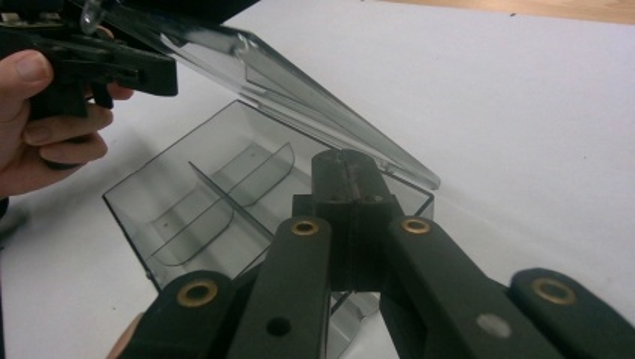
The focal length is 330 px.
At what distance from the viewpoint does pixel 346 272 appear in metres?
0.082

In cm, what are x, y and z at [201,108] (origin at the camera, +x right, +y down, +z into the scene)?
(-12.8, -8.0, 36.1)

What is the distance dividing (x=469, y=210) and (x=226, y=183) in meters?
0.180

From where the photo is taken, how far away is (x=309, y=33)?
41.6cm

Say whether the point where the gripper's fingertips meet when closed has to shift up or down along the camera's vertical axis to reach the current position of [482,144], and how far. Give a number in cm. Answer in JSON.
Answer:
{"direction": "up", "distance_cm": 3.3}

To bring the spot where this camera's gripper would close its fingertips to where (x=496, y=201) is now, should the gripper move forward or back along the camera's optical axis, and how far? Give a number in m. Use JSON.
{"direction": "forward", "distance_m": 0.082}

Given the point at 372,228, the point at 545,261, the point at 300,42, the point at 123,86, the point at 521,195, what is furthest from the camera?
the point at 300,42

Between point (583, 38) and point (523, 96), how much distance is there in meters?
0.092

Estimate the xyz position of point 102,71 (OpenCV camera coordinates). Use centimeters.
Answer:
(-13.7, -7.0, 20.7)

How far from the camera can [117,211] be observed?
21.9 centimetres

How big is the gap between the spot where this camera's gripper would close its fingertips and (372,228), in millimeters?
31

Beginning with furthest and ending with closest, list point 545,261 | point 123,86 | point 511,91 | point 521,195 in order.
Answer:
point 511,91 → point 123,86 → point 521,195 → point 545,261

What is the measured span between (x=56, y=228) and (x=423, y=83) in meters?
0.351

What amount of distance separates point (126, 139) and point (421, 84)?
31.3cm

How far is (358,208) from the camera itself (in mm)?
82

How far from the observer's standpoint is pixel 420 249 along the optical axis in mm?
67

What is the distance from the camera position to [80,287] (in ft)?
0.766

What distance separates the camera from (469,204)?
0.197m

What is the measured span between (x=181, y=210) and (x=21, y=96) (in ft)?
0.401

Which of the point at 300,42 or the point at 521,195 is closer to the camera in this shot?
the point at 521,195

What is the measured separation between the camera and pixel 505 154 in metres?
0.214

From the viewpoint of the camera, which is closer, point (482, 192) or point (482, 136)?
point (482, 192)

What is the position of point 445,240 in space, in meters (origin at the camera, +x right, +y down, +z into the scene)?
(0.028, 0.013, 0.070)

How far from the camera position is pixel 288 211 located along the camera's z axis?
0.228 metres

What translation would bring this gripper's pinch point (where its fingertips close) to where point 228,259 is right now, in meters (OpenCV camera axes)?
(-0.067, 0.044, 0.102)

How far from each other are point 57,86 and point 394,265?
0.252 m

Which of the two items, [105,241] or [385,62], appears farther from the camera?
[385,62]
